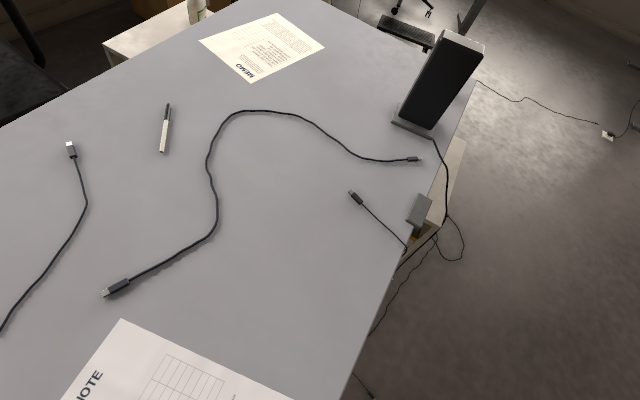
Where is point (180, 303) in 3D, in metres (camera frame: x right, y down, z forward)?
(-0.224, 0.166, 0.490)

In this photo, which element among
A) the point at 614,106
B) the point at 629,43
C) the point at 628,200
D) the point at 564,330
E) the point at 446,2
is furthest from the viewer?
the point at 629,43

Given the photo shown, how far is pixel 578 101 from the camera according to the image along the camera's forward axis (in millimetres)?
2585

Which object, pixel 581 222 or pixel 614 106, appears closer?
pixel 581 222

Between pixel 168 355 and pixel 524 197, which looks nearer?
pixel 168 355

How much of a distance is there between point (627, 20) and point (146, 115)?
199.45 inches

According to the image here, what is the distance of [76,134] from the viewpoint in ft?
2.000

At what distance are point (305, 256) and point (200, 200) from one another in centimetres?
23.0

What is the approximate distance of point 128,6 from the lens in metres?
2.032

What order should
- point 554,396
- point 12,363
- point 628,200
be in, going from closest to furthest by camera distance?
point 12,363, point 554,396, point 628,200

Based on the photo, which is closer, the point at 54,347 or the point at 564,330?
the point at 54,347

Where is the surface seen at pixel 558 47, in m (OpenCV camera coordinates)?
(2.393, -1.530, 3.063)

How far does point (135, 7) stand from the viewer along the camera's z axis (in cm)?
197.5

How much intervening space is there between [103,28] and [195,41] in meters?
1.568

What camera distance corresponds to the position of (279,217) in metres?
0.605

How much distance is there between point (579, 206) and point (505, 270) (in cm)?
83.3

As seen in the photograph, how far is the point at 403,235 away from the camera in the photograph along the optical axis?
64.2cm

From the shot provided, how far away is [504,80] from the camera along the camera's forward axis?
99.14 inches

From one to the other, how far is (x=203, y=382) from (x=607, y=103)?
12.002 feet

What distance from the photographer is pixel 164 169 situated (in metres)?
0.609

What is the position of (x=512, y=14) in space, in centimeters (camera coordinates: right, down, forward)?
(205.5, -198.0, 325.9)

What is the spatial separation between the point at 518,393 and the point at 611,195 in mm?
1595

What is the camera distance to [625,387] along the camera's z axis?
1.358 meters
